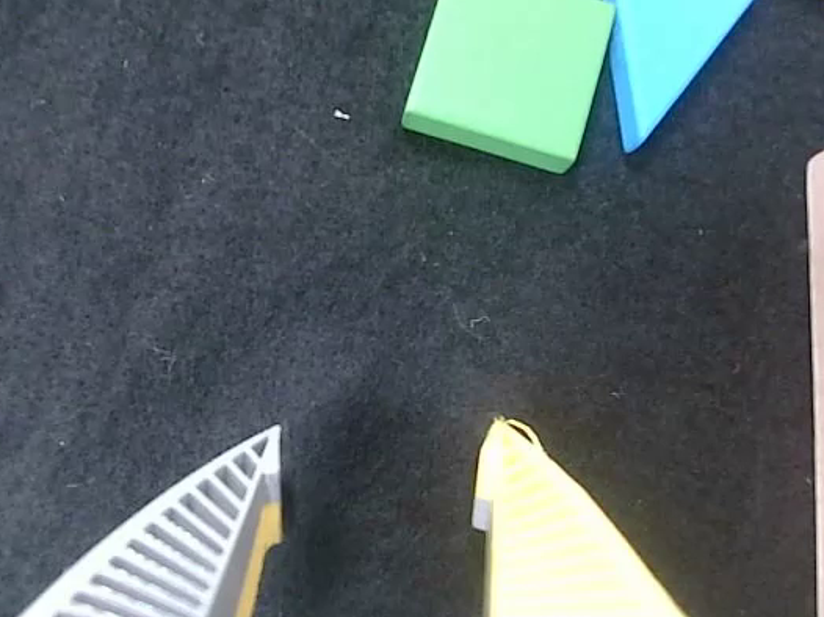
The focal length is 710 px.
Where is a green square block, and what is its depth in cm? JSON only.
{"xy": [516, 44], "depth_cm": 15.0}
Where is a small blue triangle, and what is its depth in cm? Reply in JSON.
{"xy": [672, 19], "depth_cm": 15.4}
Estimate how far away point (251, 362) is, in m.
0.150
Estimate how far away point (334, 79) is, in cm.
15.8
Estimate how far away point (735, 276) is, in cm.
15.4
